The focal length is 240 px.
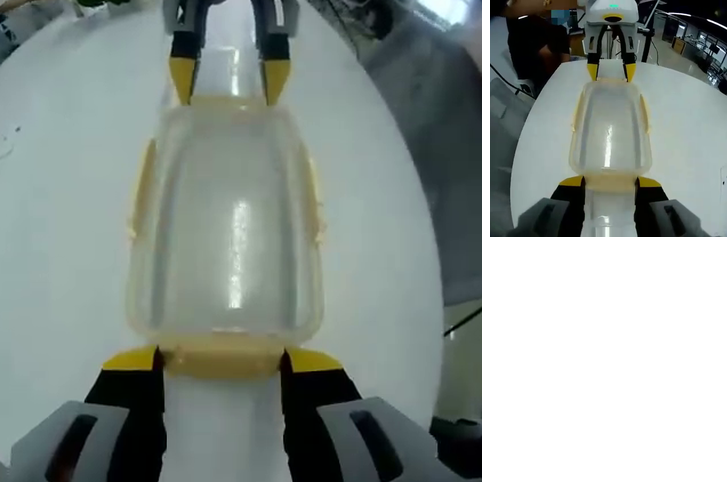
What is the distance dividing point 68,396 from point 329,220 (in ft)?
0.935

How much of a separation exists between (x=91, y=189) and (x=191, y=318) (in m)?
0.162

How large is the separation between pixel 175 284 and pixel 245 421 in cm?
12.3

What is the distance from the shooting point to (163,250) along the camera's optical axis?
16.8 centimetres

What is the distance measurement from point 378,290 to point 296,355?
0.452 ft

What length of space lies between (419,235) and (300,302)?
163mm

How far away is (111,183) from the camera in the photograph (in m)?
0.208

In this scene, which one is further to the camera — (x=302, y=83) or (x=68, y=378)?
(x=302, y=83)

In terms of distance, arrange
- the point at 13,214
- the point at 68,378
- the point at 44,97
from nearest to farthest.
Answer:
the point at 68,378, the point at 13,214, the point at 44,97

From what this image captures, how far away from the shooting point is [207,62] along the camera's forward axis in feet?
0.935

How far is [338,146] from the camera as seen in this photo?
9.46 inches

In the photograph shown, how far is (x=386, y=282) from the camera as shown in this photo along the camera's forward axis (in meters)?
0.194

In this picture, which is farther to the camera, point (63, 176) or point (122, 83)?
point (122, 83)

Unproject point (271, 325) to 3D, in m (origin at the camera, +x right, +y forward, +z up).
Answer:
(0.022, 0.161, -0.058)

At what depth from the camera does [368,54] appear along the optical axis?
0.318 m

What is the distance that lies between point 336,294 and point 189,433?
0.164 m

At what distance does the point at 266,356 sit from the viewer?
0.105 meters

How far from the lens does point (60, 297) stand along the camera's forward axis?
0.555 ft

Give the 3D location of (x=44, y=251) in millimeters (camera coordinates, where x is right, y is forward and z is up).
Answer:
(-192, 181, -12)

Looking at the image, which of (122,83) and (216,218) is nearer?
(216,218)

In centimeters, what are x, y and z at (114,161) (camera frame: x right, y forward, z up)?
(-12.9, 21.7, 8.2)

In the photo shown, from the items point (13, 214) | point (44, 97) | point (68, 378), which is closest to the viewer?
point (68, 378)

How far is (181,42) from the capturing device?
0.136m
